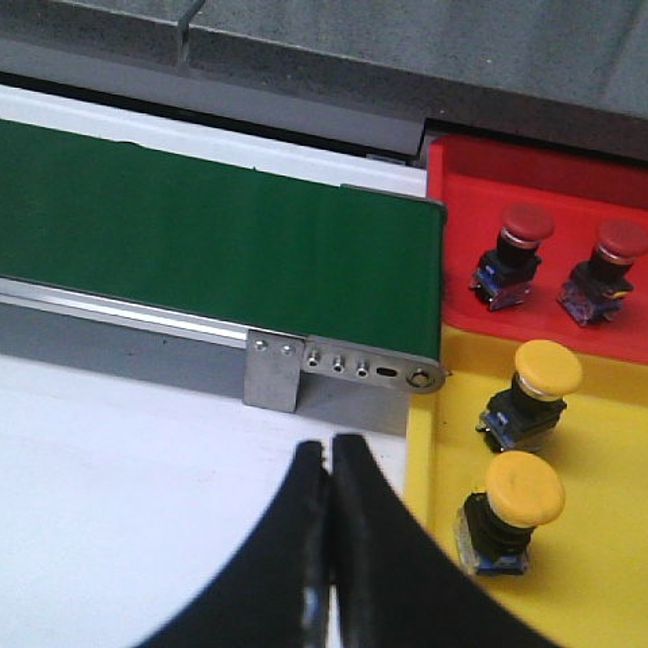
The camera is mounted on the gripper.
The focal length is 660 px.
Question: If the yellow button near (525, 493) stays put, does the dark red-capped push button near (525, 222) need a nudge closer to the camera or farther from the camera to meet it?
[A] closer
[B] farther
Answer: A

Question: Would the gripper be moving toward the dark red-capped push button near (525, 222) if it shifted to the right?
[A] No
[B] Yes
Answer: B

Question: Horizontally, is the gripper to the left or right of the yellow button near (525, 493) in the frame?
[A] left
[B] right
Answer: A

